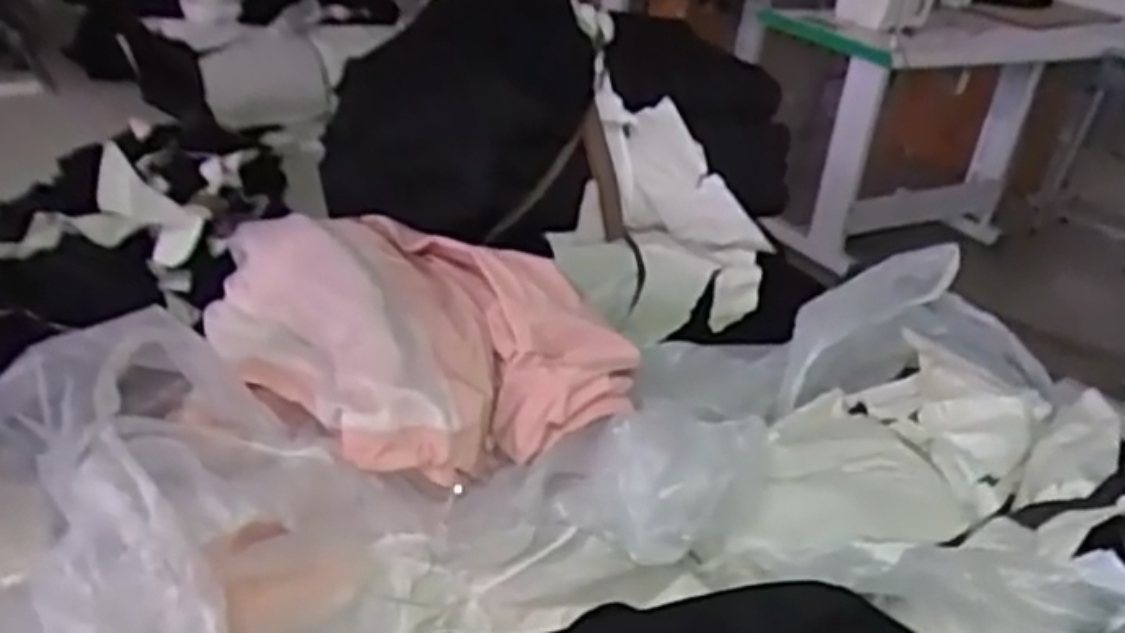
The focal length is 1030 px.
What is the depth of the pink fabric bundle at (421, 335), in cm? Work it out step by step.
Endpoints: (211, 302), (628, 409)
True span ≈ 34.7 cm
Span in pixels = sqrt((628 - 211)^2 + (409 - 302)^2) = 431 px
Distance from the camera = focal length * true span / span in pixels = 1030 * 34.7 / 431 = 82.9 cm
